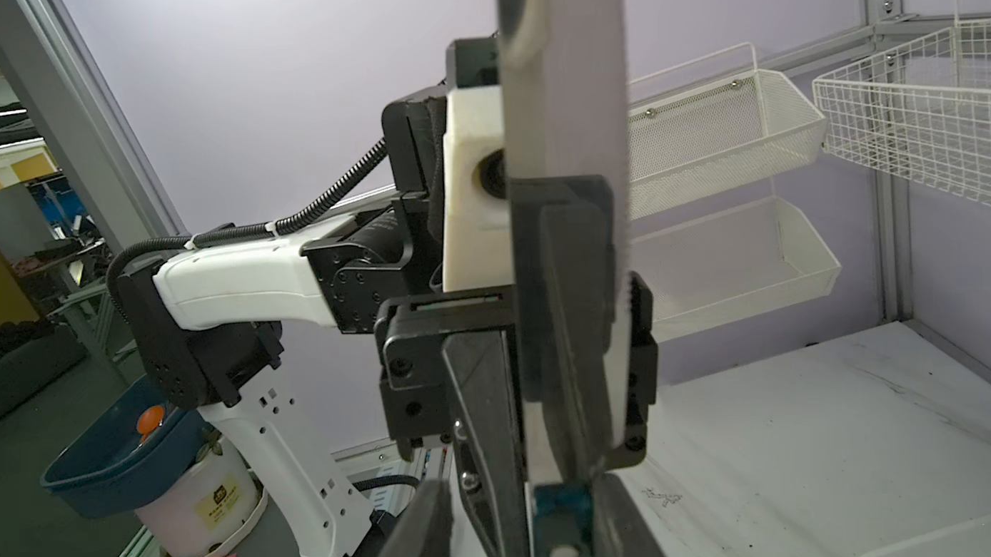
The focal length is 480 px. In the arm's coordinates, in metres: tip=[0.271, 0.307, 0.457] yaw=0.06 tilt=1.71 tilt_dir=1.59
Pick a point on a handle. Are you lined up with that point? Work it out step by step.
Handle: pixel (563, 522)
Where the gripper would land if lowered vertically: below the image
Offset right in the image ≈ 0.012 m
Offset up in the image ≈ -0.017 m (measured parallel to the ground, though from here the point appears above the landing spot)
Image right, in the arm's axes = (cos(yaw), sin(yaw)) = (cos(0.06), sin(0.06)) = (0.998, 0.060)
Image up, in the arm's axes = (-sin(yaw), cos(yaw)) = (-0.060, 0.998)
Move = offset right × image right + offset up × image up = 0.012 × (0.998, 0.060) + (-0.017) × (-0.060, 0.998) = (0.013, -0.016) m
New position = tip + move = (0.271, 0.307) + (0.013, -0.016) = (0.284, 0.291) m
Distance to move = √(0.013² + (-0.016)²) = 0.021 m
Lined up (within 0.02 m)? 0.021 ≥ 0.02, so no
